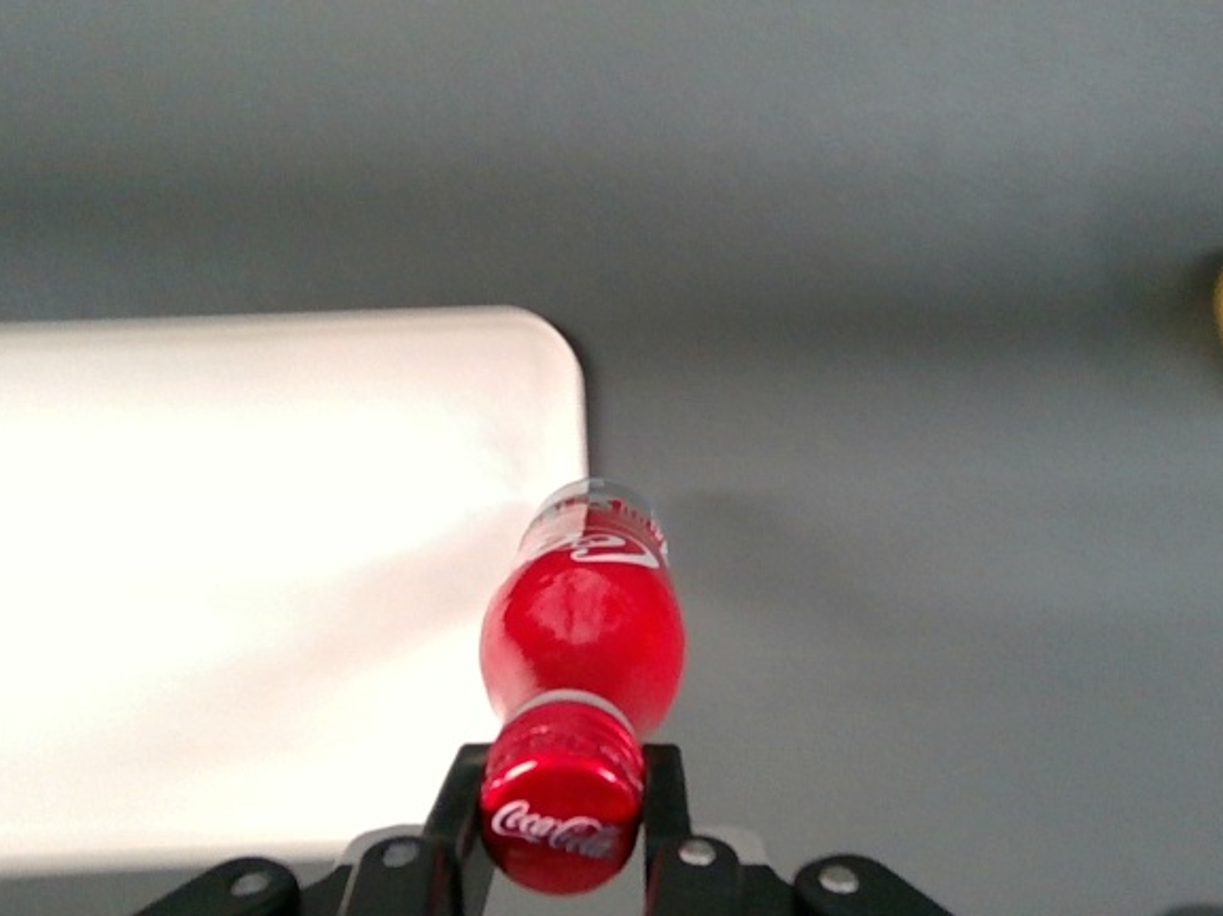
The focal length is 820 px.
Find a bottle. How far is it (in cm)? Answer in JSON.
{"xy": [583, 626], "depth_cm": 16.9}
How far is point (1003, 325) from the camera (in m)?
0.387
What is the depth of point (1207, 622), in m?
0.401
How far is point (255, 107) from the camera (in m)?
0.373
